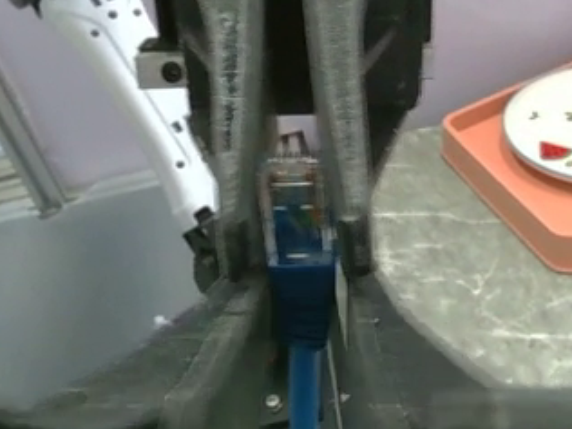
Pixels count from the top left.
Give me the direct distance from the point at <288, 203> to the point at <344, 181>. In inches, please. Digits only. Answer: 0.5
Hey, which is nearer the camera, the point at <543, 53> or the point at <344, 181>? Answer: point at <344, 181>
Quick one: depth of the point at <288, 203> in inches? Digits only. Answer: 4.9
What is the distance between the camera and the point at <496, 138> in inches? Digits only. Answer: 28.5
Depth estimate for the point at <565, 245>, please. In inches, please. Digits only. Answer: 22.7
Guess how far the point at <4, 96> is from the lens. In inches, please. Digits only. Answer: 29.9
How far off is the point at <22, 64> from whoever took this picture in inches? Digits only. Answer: 29.7
